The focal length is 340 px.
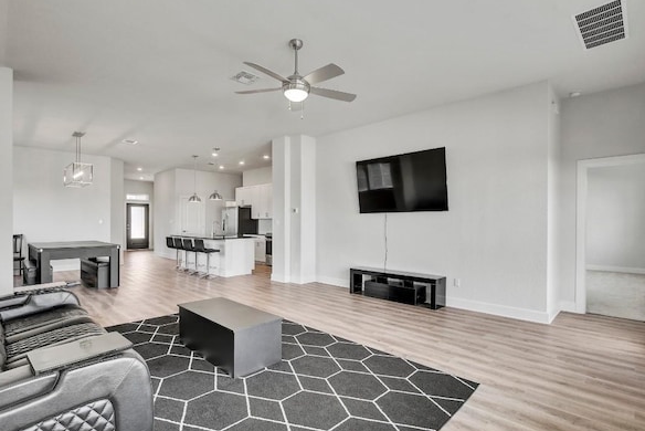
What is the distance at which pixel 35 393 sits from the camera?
1429mm

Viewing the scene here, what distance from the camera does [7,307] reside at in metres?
3.01

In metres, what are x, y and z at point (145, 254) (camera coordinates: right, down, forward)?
(-6.57, 1.47, 12.72)

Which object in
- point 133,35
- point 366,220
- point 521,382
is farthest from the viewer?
point 366,220

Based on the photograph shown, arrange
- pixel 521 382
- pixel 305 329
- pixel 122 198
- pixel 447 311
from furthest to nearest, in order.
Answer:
pixel 122 198 → pixel 447 311 → pixel 305 329 → pixel 521 382

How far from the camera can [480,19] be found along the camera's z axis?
3051 millimetres

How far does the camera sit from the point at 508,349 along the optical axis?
3.43 metres

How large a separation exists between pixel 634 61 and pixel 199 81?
507 cm

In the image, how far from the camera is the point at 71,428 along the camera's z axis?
147cm

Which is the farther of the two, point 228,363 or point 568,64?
point 568,64

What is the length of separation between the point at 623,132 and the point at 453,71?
8.45ft

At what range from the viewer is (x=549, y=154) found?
4.38m

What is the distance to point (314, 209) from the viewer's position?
24.0 feet

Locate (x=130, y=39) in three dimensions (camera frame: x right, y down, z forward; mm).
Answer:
(-1865, -1714, 3386)

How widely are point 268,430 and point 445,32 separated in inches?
142

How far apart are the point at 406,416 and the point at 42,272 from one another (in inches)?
244

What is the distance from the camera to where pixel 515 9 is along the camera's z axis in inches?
115

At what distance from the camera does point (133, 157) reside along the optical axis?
31.8ft

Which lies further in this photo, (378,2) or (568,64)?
(568,64)

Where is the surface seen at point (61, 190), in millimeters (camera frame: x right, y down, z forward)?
(-6693, -630, 8849)

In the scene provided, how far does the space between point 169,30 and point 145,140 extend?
516cm

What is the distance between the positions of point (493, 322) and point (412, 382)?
221 centimetres
